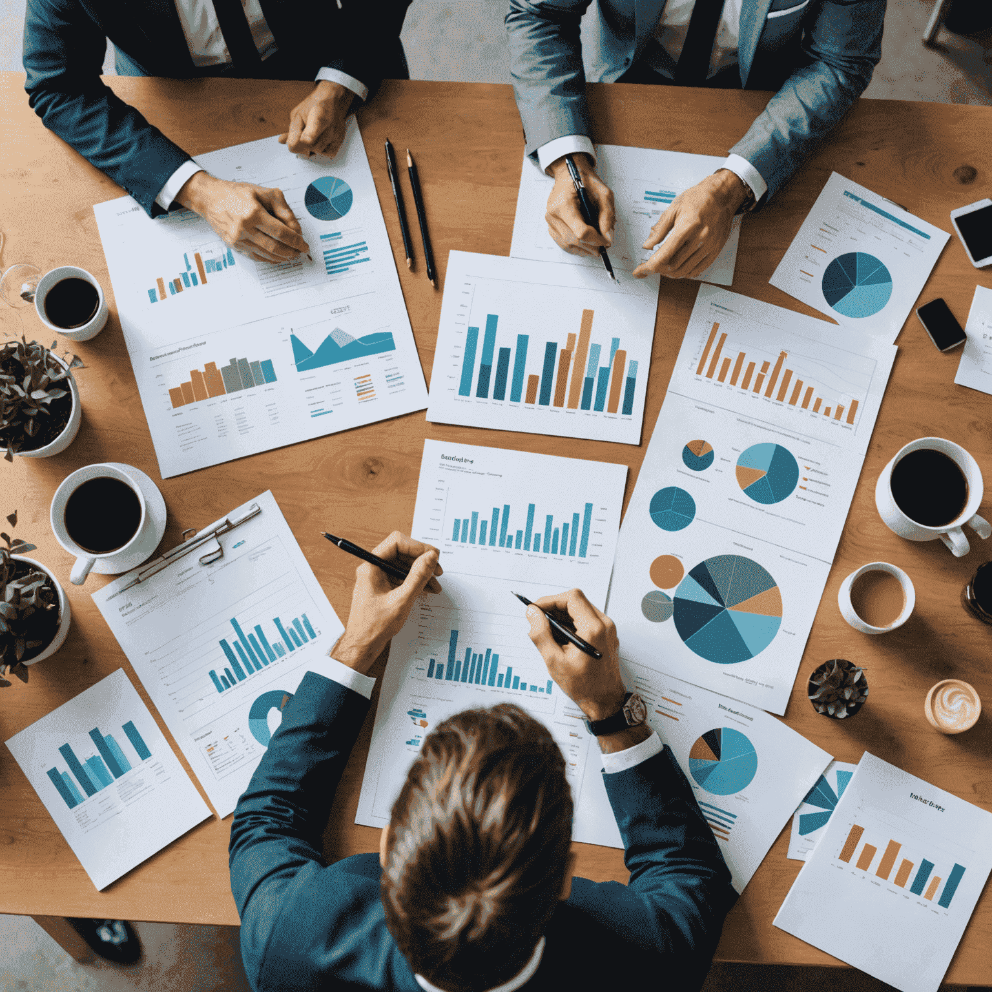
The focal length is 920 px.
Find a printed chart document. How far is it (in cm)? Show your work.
Pixel: (744, 496)
Endpoints: (692, 682), (792, 314)
Apparent size = √((792 - 692)² + (682 - 314)²) = 381 px
Actual size ≈ 39.0 cm
Depth = focal length · actual size / apparent size = 920 · 39.0 / 381 = 94.2 cm
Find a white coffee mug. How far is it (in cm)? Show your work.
Pixel: (59, 517)
Endpoints: (74, 584), (103, 462)
Apparent size = √((103 - 74)² + (584 - 462)²) = 125 px
Actual size ≈ 12.0 cm
Depth = focal length · actual size / apparent size = 920 · 12.0 / 125 = 88.3 cm
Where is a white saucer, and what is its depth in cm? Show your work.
Pixel: (147, 531)
Endpoints: (118, 575), (150, 477)
Apparent size = √((150 - 118)² + (575 - 477)²) = 103 px
Actual size ≈ 10.2 cm
Depth = focal length · actual size / apparent size = 920 · 10.2 / 103 = 91.1 cm
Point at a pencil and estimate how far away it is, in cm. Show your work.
Pixel: (421, 217)
Endpoints: (408, 148), (434, 286)
Apparent size = √((434 - 408)² + (286 - 148)²) = 140 px
Actual size ≈ 15.0 cm
Depth = focal length · actual size / apparent size = 920 · 15.0 / 140 = 98.6 cm
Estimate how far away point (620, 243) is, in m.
0.980
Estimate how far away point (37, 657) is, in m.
0.888
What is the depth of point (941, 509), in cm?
91.0
